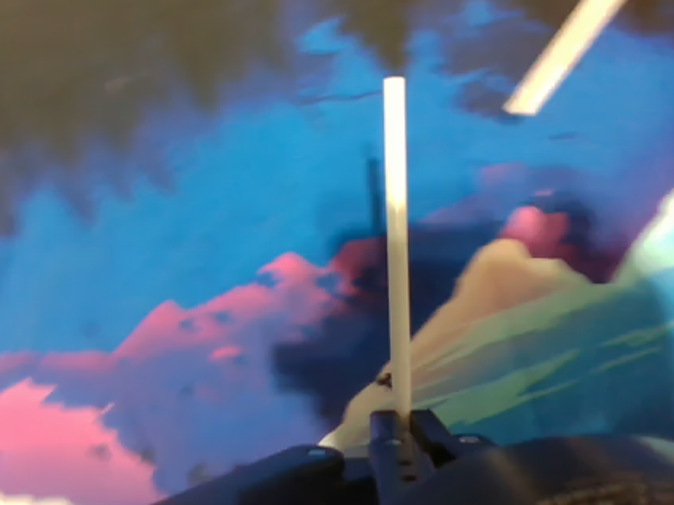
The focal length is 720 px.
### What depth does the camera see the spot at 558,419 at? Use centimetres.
~45.6 cm.

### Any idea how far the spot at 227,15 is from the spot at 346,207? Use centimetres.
~12.4 cm.

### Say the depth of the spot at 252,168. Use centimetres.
~40.3 cm.

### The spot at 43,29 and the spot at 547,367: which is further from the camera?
The spot at 547,367.

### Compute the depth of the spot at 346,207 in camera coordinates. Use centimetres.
~41.5 cm.

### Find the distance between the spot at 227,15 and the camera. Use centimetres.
~38.9 cm.

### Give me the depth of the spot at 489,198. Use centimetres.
~42.7 cm.

